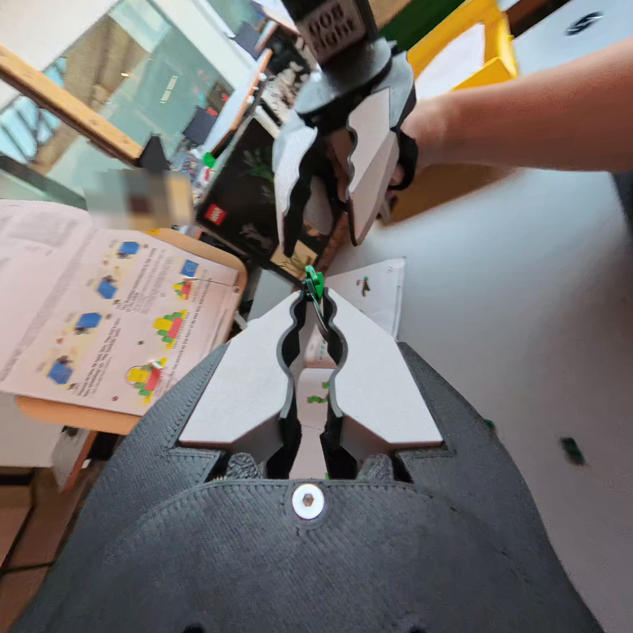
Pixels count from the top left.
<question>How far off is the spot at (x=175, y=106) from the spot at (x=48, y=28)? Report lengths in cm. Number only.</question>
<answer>150.2</answer>
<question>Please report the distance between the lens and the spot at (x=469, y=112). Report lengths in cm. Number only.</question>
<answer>22.9</answer>
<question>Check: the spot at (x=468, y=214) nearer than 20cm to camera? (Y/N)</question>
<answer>N</answer>
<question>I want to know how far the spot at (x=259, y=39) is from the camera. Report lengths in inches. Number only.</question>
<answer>137.5</answer>
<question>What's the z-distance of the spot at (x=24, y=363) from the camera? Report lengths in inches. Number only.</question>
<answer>14.0</answer>
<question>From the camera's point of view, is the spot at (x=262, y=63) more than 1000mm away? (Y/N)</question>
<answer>Y</answer>
